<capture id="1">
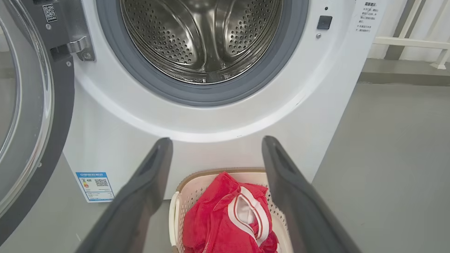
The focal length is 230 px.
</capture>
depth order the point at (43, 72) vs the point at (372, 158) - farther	point at (372, 158)
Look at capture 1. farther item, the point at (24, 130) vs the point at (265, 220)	point at (265, 220)
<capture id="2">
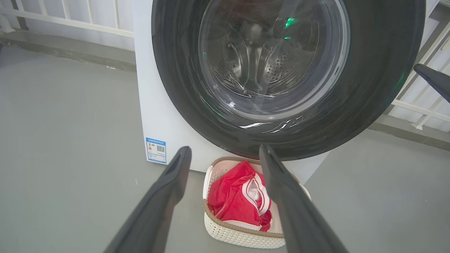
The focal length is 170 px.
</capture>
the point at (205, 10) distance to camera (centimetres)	36
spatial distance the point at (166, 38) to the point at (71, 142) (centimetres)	57
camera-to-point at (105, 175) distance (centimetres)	55
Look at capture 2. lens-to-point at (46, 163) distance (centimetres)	53
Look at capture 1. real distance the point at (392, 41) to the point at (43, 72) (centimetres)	170
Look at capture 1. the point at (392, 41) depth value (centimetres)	134
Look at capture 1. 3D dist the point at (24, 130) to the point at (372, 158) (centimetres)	105
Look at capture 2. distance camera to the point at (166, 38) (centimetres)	35
